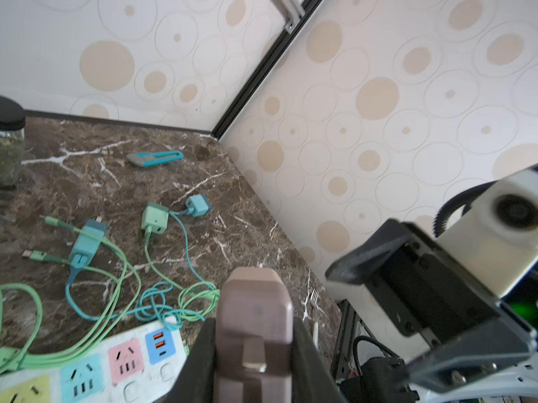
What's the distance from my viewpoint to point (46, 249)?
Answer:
Estimated at 273 mm.
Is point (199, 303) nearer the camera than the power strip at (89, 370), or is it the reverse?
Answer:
It's the power strip at (89, 370).
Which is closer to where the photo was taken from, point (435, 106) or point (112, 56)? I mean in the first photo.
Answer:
Point (112, 56).
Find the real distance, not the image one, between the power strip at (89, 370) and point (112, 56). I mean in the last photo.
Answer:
That's roughly 496 mm.
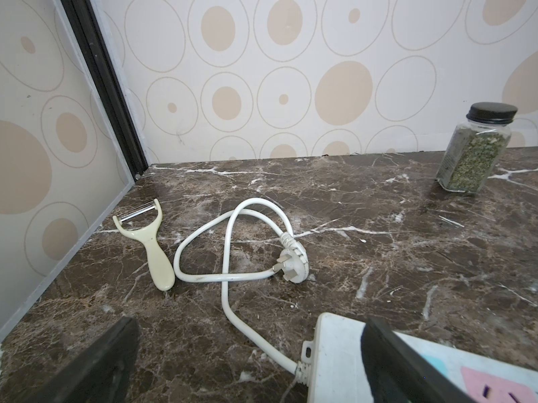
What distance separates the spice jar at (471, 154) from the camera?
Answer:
That's 317 mm.
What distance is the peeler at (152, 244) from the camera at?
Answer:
Maybe 269 mm.
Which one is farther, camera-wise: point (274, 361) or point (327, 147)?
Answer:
Point (327, 147) is more distant.
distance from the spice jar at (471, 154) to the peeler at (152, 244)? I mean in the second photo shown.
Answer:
My estimate is 421 mm.
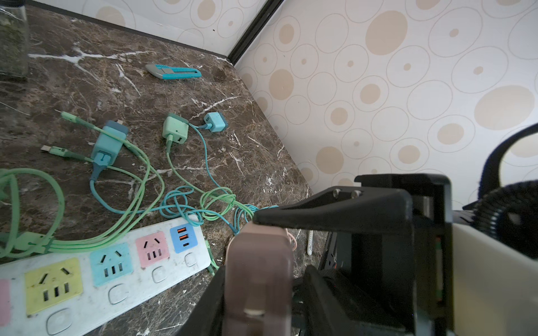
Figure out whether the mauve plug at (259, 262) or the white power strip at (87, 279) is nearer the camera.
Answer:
The mauve plug, by the look of it.
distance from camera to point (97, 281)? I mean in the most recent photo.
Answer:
Estimated at 192 mm.
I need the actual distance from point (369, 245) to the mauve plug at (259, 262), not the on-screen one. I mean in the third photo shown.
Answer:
My estimate is 86 mm.
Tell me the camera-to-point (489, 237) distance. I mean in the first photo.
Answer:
168 mm or so.
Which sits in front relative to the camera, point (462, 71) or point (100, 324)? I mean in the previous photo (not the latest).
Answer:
Point (100, 324), by the look of it.
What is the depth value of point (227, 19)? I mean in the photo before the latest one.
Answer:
About 369 mm from the camera.
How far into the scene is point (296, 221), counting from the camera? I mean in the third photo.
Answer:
99 mm or so.
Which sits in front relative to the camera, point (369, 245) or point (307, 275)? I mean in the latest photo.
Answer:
Should be point (307, 275).
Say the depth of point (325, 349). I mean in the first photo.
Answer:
Around 553 mm.
